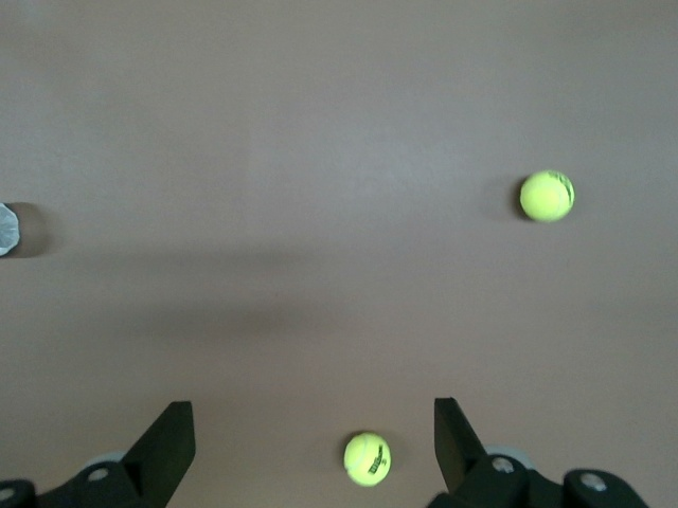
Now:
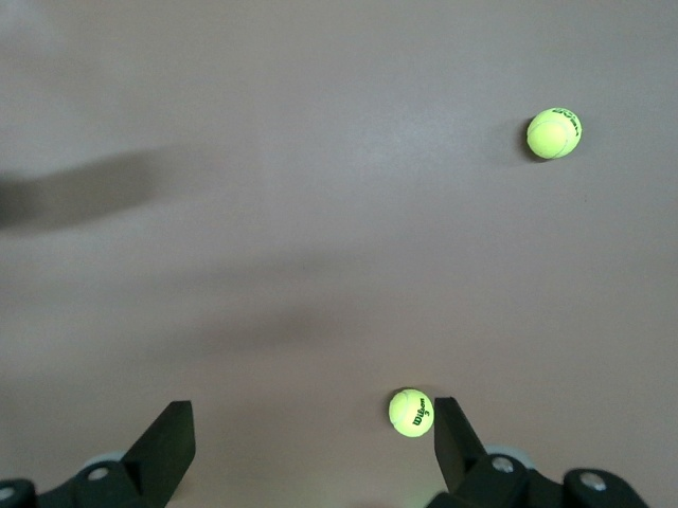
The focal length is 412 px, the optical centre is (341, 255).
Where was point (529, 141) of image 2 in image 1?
[521, 199]
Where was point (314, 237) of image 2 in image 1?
[291, 264]
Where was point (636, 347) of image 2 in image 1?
[596, 416]
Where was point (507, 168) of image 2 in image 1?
[497, 223]
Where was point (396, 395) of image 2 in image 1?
[354, 438]
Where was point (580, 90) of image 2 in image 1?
[576, 157]
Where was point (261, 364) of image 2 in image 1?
[216, 389]
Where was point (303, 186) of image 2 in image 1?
[288, 210]
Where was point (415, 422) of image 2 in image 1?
[371, 470]
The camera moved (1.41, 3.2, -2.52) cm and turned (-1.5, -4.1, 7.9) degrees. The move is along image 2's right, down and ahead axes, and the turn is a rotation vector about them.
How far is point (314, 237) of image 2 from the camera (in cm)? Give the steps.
In image 1: (291, 264)
Lens distortion: small
With the camera's turn undone = (291, 264) rotated by (1.5, 4.1, -7.9) degrees = (322, 258)
Shift in y = 258 − 237 = 21 px
Pixels from centre = 258 − 255 = 3 px
Depth = (focal length × move down − pixels from centre × move ahead) ÷ shift = (412 × 3.2 − 3 × (-2.52)) ÷ 21 = (1318.4 − (-7.56)) ÷ 21 = 1325.96 ÷ 21 = 63.1 cm
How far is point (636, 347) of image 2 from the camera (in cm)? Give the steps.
In image 1: (596, 416)
Lens distortion: small
With the camera's turn undone = (596, 416) rotated by (1.5, 4.1, -7.9) degrees = (656, 372)
Shift in y = 372 − 347 = 25 px
Pixels from centre = 372 − 255 = 117 px
Depth = (focal length × move down − pixels from centre × move ahead) ÷ shift = (412 × 3.2 − 117 × (-2.52)) ÷ 25 = (1318.4 − (-294.84)) ÷ 25 = 1613.24 ÷ 25 = 64.5 cm
